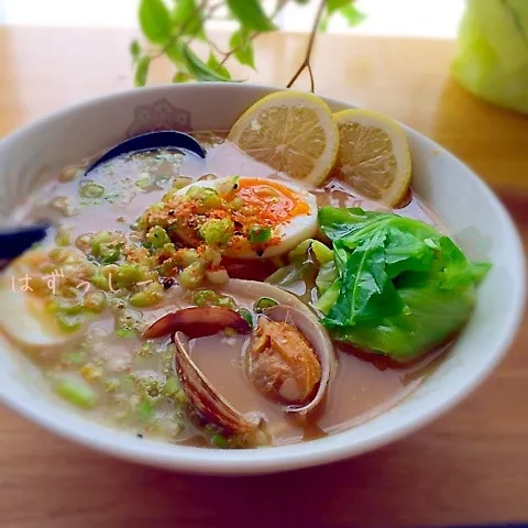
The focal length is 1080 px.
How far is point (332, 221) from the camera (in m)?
0.414
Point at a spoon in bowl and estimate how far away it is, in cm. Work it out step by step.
Location: (152, 145)
Edge pixels: (85, 171), (194, 139)
Span in the image = √((194 - 85)² + (171 - 139)²) = 114 px
Actual span ≈ 4.8 cm
Depth = focal length × actual span / span in the image = 1080 × 4.8 / 114 = 45.5 cm
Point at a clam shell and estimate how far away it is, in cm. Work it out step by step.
Location: (316, 344)
Edge pixels: (296, 308), (321, 400)
Span in the image = √((321 - 296)² + (400 - 308)²) = 95 px
Actual span ≈ 3.3 cm
Depth = focal length × actual span / span in the image = 1080 × 3.3 / 95 = 37.5 cm
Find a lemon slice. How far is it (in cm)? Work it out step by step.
Location: (289, 134)
Edge pixels: (241, 116), (337, 153)
Span in the image = √((337 - 241)² + (153 - 116)²) = 103 px
Actual span ≈ 4.2 cm
Depth = focal length × actual span / span in the image = 1080 × 4.2 / 103 = 44.0 cm
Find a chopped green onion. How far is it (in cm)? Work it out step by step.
Location: (76, 393)
Edge pixels: (54, 383), (95, 402)
Span in the image = √((95 - 54)² + (402 - 383)²) = 45 px
Actual span ≈ 1.5 cm
Depth = focal length × actual span / span in the image = 1080 × 1.5 / 45 = 36.0 cm
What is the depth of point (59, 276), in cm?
39.0
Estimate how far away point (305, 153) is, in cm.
44.3
